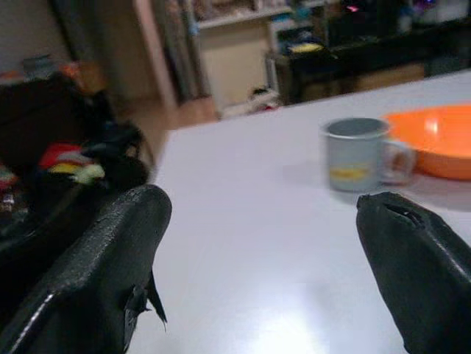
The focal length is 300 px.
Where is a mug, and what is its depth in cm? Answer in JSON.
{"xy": [362, 156], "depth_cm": 34.8}
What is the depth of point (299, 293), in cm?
26.4
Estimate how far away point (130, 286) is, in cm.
7.1
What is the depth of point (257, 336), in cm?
23.5
